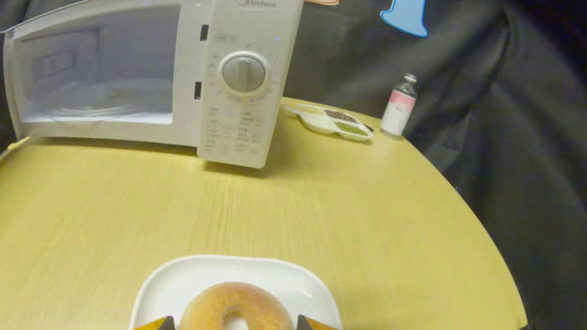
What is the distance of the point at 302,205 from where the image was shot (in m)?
0.282

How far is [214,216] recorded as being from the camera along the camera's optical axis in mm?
231

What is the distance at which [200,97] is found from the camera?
0.881ft

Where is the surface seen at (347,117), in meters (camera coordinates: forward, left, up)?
(0.600, -0.134, 0.132)

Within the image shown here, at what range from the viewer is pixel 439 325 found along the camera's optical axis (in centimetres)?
17.5

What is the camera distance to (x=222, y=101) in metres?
0.249

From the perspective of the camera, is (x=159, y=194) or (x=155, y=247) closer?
(x=155, y=247)

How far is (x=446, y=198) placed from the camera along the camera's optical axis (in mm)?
422

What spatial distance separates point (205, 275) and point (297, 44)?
0.643 m

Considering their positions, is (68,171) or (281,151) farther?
(281,151)

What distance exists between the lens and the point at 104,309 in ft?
0.374

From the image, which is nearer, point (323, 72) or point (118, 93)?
point (118, 93)

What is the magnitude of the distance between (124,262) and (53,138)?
0.341 meters

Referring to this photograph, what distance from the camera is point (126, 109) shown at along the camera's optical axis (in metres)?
0.300

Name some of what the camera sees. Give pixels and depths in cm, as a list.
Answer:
- small bottle [398,104]: 57.7 cm

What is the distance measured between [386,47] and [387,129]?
0.282m

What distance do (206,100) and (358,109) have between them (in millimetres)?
583

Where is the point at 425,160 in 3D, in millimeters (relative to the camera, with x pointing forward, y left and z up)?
(564, -324, 29)
